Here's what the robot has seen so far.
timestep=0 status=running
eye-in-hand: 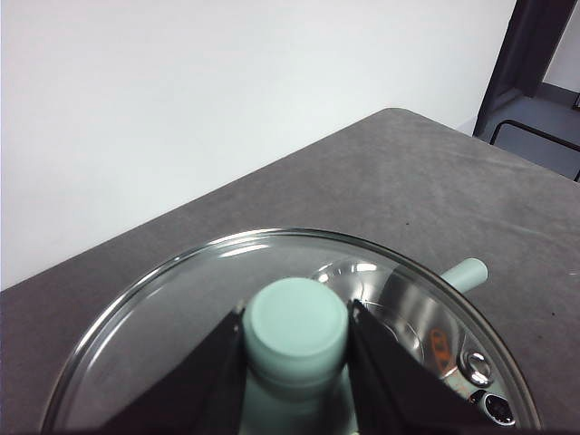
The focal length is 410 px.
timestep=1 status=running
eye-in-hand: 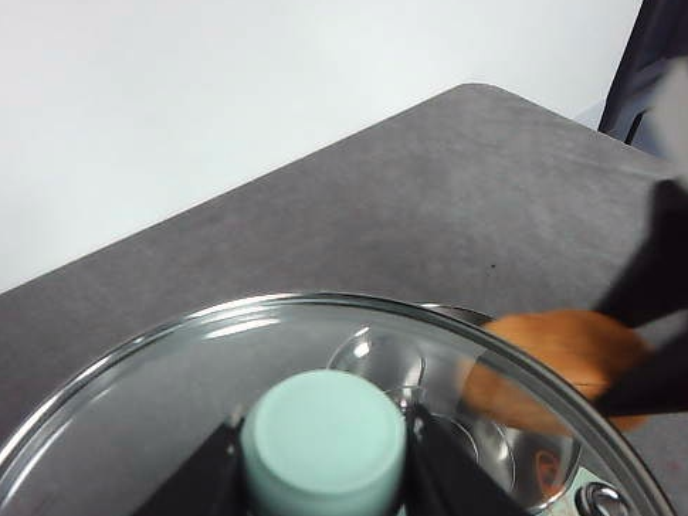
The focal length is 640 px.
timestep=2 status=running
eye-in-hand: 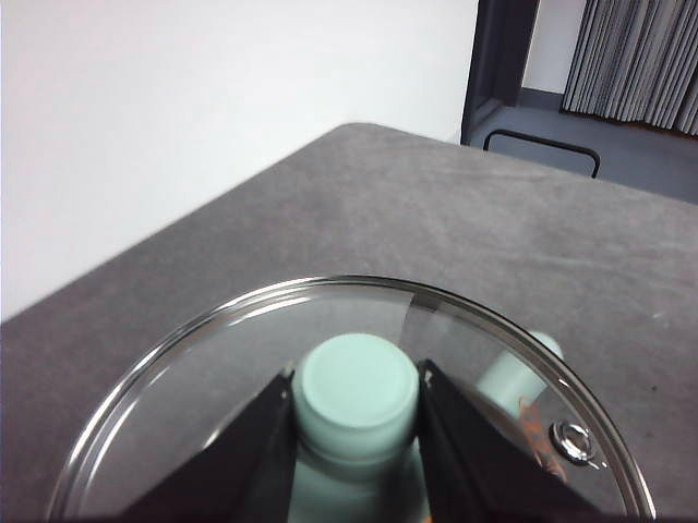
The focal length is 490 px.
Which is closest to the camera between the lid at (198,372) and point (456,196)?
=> the lid at (198,372)
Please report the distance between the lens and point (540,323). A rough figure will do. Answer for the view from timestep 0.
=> 56 centimeters
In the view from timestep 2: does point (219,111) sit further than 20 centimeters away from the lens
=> yes
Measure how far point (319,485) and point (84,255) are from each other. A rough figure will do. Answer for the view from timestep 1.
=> 62 centimeters
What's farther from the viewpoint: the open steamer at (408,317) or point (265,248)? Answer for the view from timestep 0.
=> point (265,248)
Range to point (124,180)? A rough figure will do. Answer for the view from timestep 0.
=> 61 centimeters
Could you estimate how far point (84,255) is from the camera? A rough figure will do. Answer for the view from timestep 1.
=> 66 centimeters
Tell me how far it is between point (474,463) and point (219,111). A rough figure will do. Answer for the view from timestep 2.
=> 61 centimeters
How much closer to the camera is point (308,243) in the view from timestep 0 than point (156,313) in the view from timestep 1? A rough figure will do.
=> 42 centimeters
